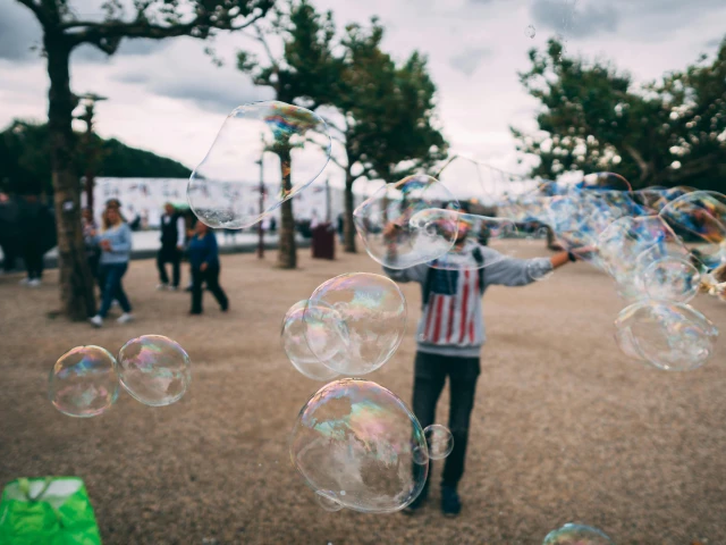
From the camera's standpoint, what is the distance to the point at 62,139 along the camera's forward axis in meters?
7.96

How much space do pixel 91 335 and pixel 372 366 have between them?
6.08 meters

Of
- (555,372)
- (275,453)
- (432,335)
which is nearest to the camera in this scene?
(432,335)

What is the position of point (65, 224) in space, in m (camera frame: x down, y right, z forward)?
(-0.76, -4.66, 8.11)

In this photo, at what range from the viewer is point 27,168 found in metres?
51.2

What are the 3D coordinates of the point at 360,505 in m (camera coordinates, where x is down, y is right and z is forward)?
(1.15, -0.01, 2.49)

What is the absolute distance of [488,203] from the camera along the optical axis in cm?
421

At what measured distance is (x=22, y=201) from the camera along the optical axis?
512 inches

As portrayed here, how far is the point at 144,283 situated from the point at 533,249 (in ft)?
73.1

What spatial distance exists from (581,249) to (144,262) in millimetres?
17311

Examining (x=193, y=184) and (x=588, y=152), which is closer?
(x=193, y=184)

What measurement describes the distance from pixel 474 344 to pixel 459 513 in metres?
1.17

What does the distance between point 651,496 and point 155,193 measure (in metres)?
34.5

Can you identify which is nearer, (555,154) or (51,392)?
(51,392)

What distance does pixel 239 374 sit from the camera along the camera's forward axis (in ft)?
19.9

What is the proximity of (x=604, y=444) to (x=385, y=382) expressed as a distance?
2377 mm

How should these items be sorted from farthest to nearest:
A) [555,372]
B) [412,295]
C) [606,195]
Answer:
[412,295] > [555,372] > [606,195]

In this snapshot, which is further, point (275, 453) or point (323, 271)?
point (323, 271)

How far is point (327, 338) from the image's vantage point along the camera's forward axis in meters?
2.98

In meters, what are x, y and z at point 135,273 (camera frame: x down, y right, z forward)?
(0.01, -6.60, 14.96)

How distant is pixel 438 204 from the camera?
329 cm

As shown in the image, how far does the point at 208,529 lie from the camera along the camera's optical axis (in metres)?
3.18

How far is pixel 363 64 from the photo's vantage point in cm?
1895
